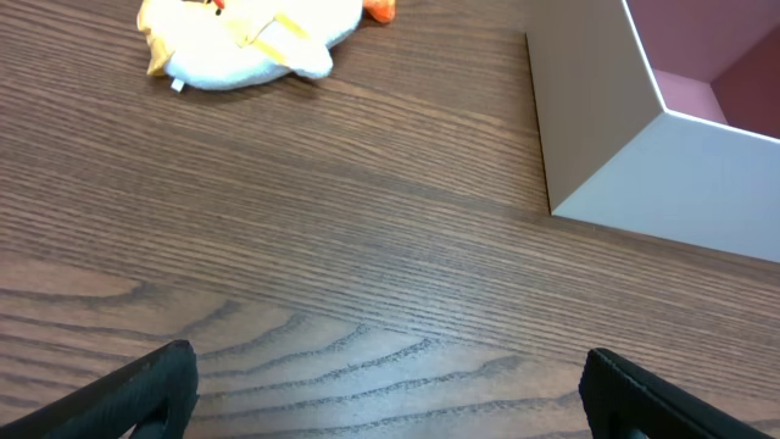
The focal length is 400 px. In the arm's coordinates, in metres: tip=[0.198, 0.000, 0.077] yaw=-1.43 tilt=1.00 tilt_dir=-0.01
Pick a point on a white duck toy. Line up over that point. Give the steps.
White duck toy: at (226, 43)
Going straight down, the gripper lands at: (342, 399)
Gap right in the image ~ -0.080 m
Gap up in the image ~ 0.172 m
Image right, in the arm's axes = (cos(yaw), sin(yaw)) = (cos(-1.43), sin(-1.43)) = (0.140, -0.990)
Image up, in the arm's axes = (-sin(yaw), cos(yaw)) = (0.990, 0.140)
Move = gap right * image right + gap up * image up = -0.080 * (0.140, -0.990) + 0.172 * (0.990, 0.140) = (0.159, 0.103) m
New position = tip + move = (0.198, 0.000) + (0.159, 0.103) = (0.357, 0.103) m
Distance to move = sqrt(0.159**2 + 0.103**2) = 0.189 m
Lined up before moving (within 0.02 m)? 0.189 >= 0.02, so no
